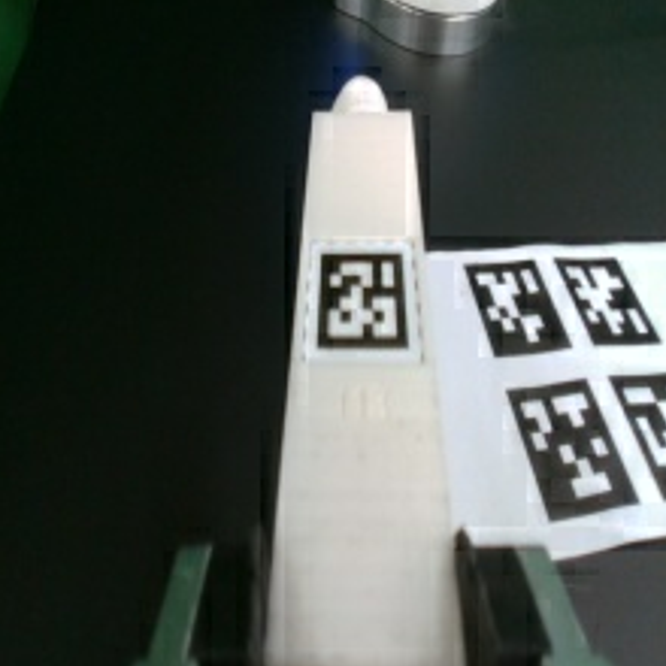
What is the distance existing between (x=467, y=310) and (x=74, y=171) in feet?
0.839

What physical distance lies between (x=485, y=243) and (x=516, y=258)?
2.0 centimetres

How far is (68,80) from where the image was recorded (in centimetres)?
36.6

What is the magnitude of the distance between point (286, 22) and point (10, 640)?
1.202 ft

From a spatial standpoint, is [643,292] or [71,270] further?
[643,292]

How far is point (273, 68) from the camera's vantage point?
1.337 ft

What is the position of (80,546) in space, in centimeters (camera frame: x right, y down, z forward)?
(-10.3, 4.9, 19.6)

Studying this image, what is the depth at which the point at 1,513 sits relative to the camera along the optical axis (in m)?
0.200

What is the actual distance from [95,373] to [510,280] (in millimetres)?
239

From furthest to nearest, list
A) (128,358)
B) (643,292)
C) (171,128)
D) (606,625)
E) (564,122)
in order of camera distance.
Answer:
(564,122) → (171,128) → (643,292) → (128,358) → (606,625)

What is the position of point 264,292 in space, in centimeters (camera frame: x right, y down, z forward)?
(-3.9, -1.3, 27.7)

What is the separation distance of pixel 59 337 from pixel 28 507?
0.200ft

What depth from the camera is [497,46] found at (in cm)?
46.9

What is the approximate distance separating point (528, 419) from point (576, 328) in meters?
0.063

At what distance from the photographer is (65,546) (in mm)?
196

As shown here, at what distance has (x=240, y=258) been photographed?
0.288 m

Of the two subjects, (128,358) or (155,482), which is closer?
(155,482)

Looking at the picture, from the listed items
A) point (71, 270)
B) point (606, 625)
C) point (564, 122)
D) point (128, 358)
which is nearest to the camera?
point (606, 625)

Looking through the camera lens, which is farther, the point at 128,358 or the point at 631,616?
the point at 128,358

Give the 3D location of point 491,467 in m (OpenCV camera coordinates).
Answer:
(0.077, 0.037, 0.232)

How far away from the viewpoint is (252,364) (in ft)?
0.818

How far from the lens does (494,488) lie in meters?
0.227

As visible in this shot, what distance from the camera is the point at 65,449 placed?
0.217 meters
